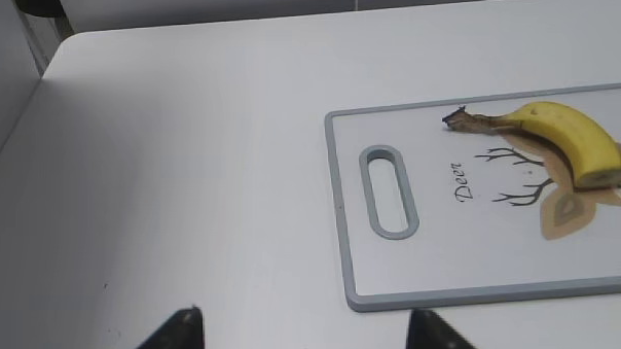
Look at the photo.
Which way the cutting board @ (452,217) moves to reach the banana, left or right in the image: right.
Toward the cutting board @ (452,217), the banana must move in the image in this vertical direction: down.
